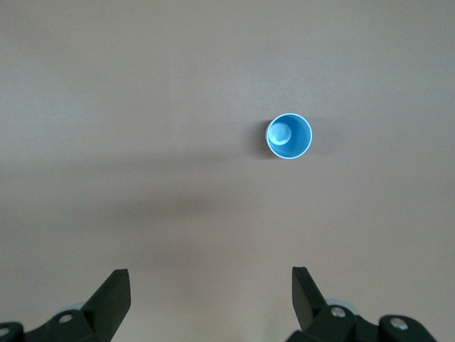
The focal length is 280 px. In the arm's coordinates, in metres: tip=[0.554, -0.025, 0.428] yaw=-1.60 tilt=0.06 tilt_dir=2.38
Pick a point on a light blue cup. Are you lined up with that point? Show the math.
Light blue cup: pixel (288, 132)
Spot straight below the gripper: (230, 167)
Offset right in the picture ≈ 0.121 m
Offset up in the picture ≈ 0.073 m
Picture right, in the arm's axes = (cos(yaw), sin(yaw)) = (cos(-1.60), sin(-1.60)) = (-0.029, -1.000)
Picture up, in the arm's axes = (-sin(yaw), cos(yaw)) = (1.000, -0.029)
Move = offset right × picture right + offset up × picture up = 0.121 × (-0.029, -1.000) + 0.073 × (1.000, -0.029) = (0.069, -0.123) m
Goal = tip + move = (0.554, -0.025) + (0.069, -0.123) = (0.623, -0.148) m
Distance to move = √(0.069² + (-0.123)²) = 0.141 m
Lined up (within 0.02 m)? 0.141 ≥ 0.02, so no
